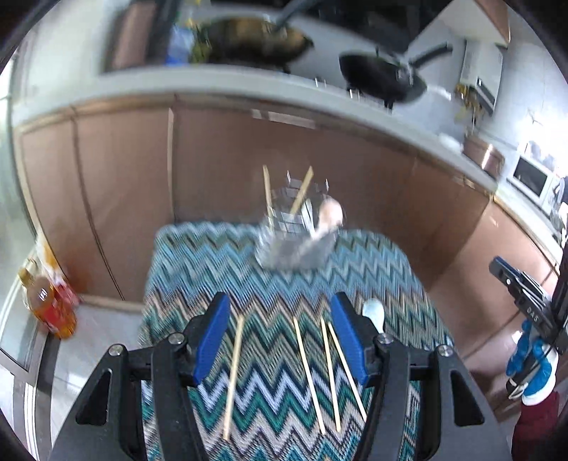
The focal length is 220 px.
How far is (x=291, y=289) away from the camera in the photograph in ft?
1.29

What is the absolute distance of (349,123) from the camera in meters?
0.39

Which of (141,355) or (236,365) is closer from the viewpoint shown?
(141,355)

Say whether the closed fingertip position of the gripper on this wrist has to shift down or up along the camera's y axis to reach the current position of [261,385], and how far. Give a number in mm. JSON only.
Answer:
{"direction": "down", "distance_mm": 166}

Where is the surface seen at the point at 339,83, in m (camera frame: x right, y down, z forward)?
(0.270, -0.719, 0.797)

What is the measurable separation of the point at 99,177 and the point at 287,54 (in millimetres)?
583

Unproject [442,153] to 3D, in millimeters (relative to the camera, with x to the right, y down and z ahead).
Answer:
(447, -236, 451)

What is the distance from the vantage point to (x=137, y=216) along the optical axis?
44.6 cm

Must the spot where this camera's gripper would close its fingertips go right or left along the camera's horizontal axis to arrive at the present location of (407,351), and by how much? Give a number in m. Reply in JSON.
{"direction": "right", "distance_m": 0.048}

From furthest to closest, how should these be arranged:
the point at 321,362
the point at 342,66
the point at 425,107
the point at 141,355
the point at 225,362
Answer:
1. the point at 425,107
2. the point at 342,66
3. the point at 321,362
4. the point at 225,362
5. the point at 141,355

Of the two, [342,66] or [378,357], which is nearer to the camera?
[378,357]

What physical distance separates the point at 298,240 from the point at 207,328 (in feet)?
0.98

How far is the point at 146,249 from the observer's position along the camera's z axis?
0.51 m

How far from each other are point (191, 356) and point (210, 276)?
32.4 centimetres

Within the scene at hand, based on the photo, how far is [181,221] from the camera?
1.579ft

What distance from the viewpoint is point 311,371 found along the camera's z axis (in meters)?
0.28

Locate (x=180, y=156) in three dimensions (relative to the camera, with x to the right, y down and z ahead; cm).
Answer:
(-20.3, -16.6, 38.3)

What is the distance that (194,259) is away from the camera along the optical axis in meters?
0.40

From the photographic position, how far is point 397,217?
1.947 feet

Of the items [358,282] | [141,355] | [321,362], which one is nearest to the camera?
[141,355]

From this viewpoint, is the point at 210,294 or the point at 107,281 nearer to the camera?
the point at 210,294

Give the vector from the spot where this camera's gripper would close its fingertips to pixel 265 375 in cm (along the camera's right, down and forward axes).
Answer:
(-2.2, 15.6, 13.0)

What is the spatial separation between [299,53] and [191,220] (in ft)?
1.85

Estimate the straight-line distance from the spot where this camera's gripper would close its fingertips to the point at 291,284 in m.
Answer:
0.28

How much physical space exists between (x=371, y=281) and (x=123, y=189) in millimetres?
600

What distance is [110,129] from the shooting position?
0.30m

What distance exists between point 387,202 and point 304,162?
0.913 feet
